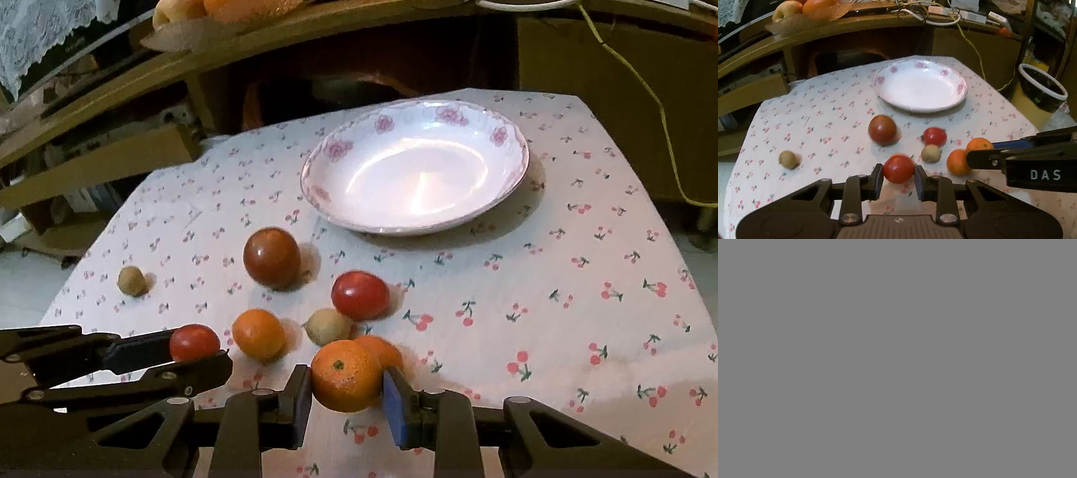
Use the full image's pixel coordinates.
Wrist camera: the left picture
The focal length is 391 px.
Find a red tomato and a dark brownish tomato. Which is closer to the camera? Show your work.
Red tomato: at (360, 295), depth ≈ 22.8 cm
Dark brownish tomato: at (272, 257), depth ≈ 25.5 cm
Depths: 22.8 < 25.5
Closer to the camera: red tomato
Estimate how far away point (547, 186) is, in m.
0.272
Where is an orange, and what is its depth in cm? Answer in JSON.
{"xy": [345, 373], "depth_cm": 13.3}
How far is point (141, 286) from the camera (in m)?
0.310
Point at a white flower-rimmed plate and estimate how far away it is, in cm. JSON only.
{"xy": [326, 150], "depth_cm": 33.3}
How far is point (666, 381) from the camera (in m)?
0.152
